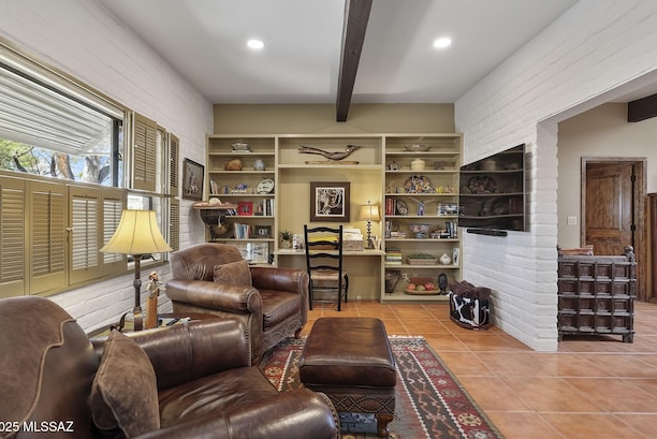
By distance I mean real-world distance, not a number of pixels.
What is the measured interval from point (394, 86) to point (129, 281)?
11.5ft

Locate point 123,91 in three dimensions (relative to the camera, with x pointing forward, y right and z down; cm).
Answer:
(257, -166, -104)

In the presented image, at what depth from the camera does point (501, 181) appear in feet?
10.7

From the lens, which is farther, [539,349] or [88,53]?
[539,349]

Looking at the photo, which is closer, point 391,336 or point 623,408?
point 623,408

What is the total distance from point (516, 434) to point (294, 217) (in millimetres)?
3413

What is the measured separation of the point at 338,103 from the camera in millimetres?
3917

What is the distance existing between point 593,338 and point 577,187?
231 centimetres

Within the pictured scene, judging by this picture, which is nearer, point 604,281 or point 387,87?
point 604,281

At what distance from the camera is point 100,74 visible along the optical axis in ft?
7.53

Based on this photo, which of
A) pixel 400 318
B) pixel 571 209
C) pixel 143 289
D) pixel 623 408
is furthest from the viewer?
pixel 571 209

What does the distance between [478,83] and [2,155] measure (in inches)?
170

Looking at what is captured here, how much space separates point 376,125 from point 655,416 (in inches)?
150

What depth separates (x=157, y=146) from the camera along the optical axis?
3073mm

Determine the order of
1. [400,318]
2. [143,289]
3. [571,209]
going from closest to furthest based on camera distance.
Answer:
[143,289], [400,318], [571,209]

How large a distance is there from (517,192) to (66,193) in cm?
357

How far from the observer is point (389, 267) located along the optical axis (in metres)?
4.41

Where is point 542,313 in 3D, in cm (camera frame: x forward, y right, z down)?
(290, 190, 84)

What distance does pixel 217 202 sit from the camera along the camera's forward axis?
3.92 meters

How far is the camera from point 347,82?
10.8ft

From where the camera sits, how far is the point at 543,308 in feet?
9.53

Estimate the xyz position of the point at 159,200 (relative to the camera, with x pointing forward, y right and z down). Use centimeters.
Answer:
(322, -171, -20)

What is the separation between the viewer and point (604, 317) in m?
3.09
